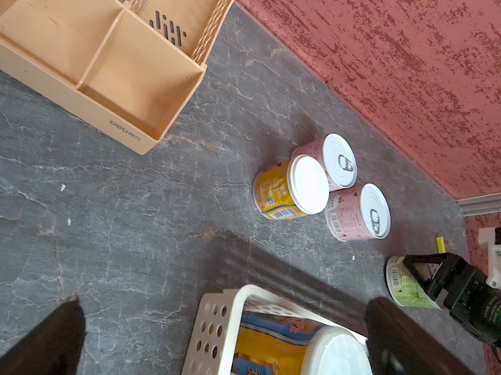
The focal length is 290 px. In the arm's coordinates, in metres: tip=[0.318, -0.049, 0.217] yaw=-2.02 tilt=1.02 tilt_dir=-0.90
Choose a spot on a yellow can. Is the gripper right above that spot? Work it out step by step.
Yellow can: pixel (290, 188)
Going straight down, the gripper lands at: (86, 293)
Error right in the image ≈ 0.186 m
Error up in the image ≈ 0.101 m
Image right, in the arm's axes = (cos(yaw), sin(yaw)) = (cos(-2.02), sin(-2.02)) = (-0.434, -0.901)
Image up, in the arm's axes = (-sin(yaw), cos(yaw)) = (0.901, -0.434)
Move = error right · image right + error up · image up = 0.186 · (-0.434, -0.901) + 0.101 · (0.901, -0.434) = (0.010, -0.211) m
Target = tip + move = (0.318, -0.049) + (0.010, -0.211) = (0.328, -0.260) m
Length of the move = √(0.010² + (-0.211)²) = 0.211 m
Lined up (within 0.02 m)? 0.211 ≥ 0.02, so no
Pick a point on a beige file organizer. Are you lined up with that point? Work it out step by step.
Beige file organizer: pixel (84, 0)
Going straight down, the gripper lands at: (86, 293)
Error right in the image ≈ -0.055 m
Error up in the image ≈ 0.213 m
Image right, in the arm's axes = (cos(yaw), sin(yaw)) = (cos(-2.02), sin(-2.02)) = (-0.434, -0.901)
Image up, in the arm's axes = (-sin(yaw), cos(yaw)) = (0.901, -0.434)
Move = error right · image right + error up · image up = -0.055 · (-0.434, -0.901) + 0.213 · (0.901, -0.434) = (0.216, -0.043) m
Target = tip + move = (0.318, -0.049) + (0.216, -0.043) = (0.534, -0.092) m
Length of the move = √(0.216² + (-0.043)²) = 0.220 m
Lined up (within 0.02 m)? 0.220 ≥ 0.02, so no
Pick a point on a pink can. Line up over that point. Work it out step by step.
Pink can: pixel (357, 212)
Going straight down, the gripper lands at: (86, 293)
Error right in the image ≈ 0.334 m
Error up in the image ≈ 0.094 m
Image right, in the arm's axes = (cos(yaw), sin(yaw)) = (cos(-2.02), sin(-2.02)) = (-0.434, -0.901)
Image up, in the arm's axes = (-sin(yaw), cos(yaw)) = (0.901, -0.434)
Move = error right · image right + error up · image up = 0.334 · (-0.434, -0.901) + 0.094 · (0.901, -0.434) = (-0.060, -0.342) m
Target = tip + move = (0.318, -0.049) + (-0.060, -0.342) = (0.258, -0.391) m
Length of the move = √((-0.060)² + (-0.342)²) = 0.347 m
Already lined up (within 0.02 m)? 0.347 ≥ 0.02, so no
